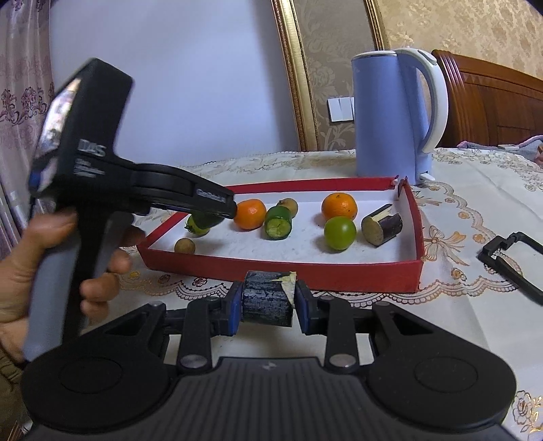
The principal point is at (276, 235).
so where's the blue kettle relative to the camera? x, y, z please, in cm, axes x right, y up, z backward.
=> (20.8, 14.0, -35.8)
